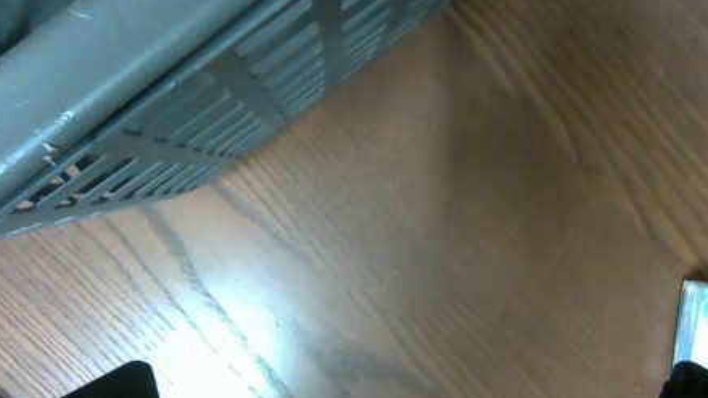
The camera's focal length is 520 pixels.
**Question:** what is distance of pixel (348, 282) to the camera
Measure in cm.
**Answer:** 35.2 cm

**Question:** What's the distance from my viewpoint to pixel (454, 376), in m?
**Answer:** 0.350 m

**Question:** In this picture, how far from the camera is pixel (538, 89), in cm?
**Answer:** 35.6 cm

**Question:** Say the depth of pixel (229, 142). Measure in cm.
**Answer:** 26.9 cm

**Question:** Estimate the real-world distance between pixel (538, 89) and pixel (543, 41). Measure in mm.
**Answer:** 34 mm

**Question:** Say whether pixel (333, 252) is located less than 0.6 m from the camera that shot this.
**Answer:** Yep

